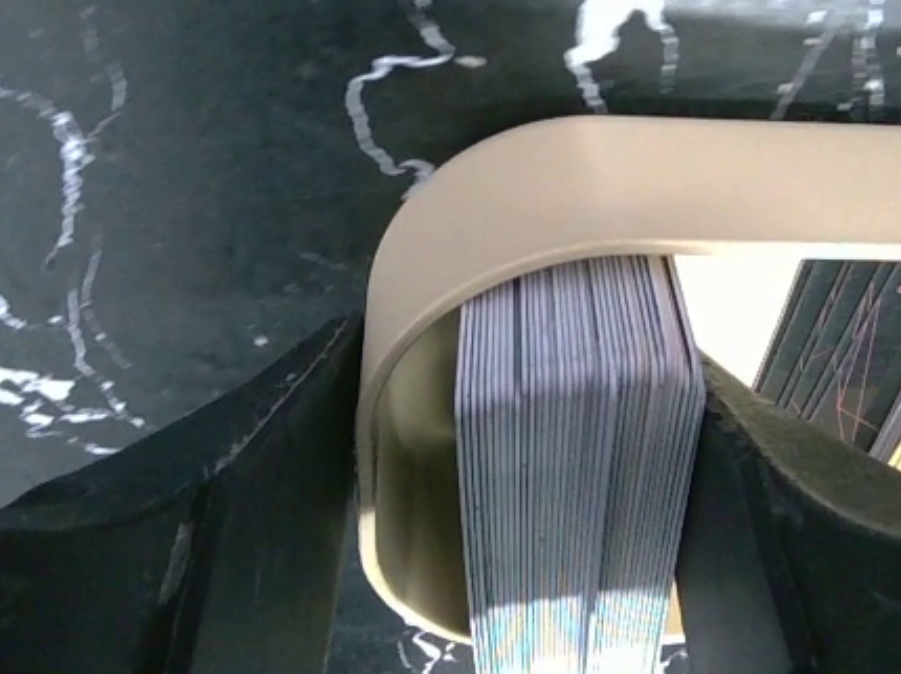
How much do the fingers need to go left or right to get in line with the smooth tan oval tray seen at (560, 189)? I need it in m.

Just about 0.008 m to the right.

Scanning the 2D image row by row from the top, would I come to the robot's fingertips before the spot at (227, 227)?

No.

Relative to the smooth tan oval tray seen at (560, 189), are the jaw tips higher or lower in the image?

The jaw tips are lower in the image.

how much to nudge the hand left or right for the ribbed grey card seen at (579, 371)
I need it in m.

It's 0.009 m to the right.

